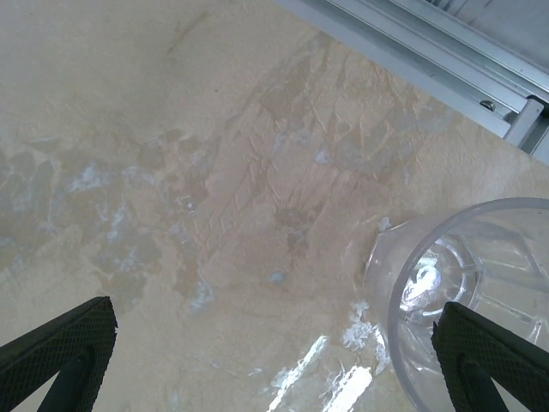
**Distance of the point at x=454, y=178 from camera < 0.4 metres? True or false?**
true

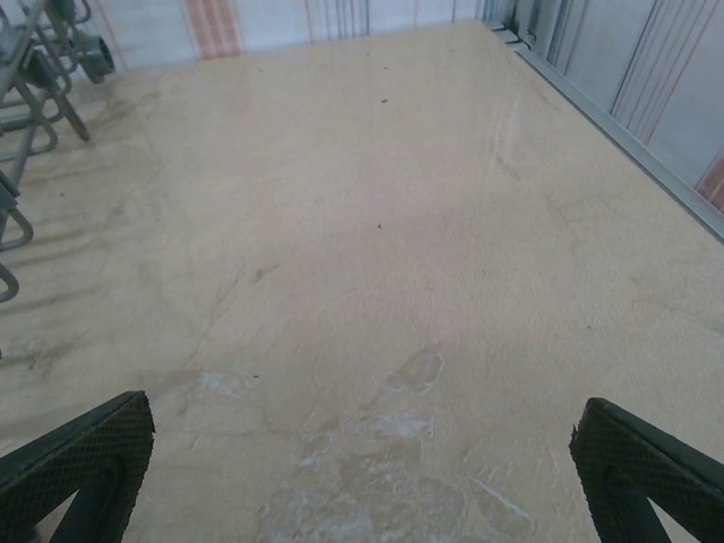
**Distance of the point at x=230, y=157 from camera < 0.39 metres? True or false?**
true

